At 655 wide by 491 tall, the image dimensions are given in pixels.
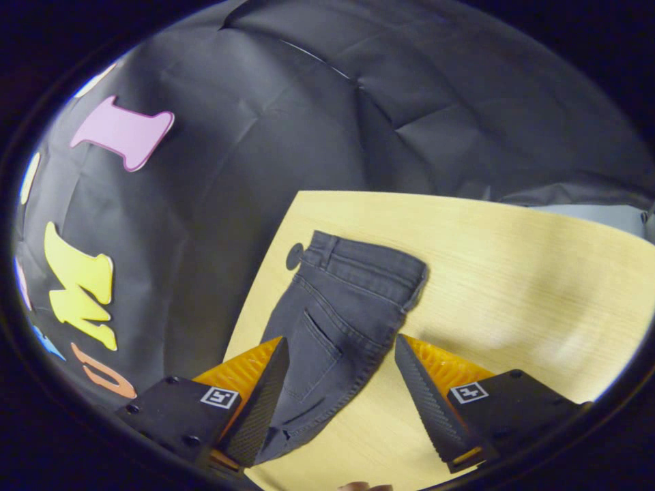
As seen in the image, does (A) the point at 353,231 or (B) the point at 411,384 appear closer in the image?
(B) the point at 411,384

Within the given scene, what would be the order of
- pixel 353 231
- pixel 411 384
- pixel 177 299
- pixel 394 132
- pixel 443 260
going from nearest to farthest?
1. pixel 411 384
2. pixel 443 260
3. pixel 353 231
4. pixel 177 299
5. pixel 394 132

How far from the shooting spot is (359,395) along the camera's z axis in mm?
156

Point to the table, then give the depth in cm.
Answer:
(514,273), 11.4 cm

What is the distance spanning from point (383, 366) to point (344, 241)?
165 mm

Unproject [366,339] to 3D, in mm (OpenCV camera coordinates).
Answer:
(34, 96, 177)

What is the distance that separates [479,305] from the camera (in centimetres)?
12.6

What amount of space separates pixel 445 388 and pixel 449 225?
0.158 meters

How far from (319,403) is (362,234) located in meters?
0.232

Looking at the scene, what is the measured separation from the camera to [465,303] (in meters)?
0.135

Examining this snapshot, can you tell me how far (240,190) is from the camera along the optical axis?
1.500ft

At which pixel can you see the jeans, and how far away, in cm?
(340, 320), 20.7 cm

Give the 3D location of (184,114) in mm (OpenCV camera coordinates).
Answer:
(-332, -342, 325)

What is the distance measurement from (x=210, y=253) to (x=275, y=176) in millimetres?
256

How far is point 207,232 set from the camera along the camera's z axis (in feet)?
1.422

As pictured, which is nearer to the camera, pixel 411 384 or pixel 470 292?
pixel 411 384

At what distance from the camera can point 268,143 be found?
18.02 inches

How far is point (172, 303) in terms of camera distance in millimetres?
405

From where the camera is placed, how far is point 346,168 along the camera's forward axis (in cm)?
54.1
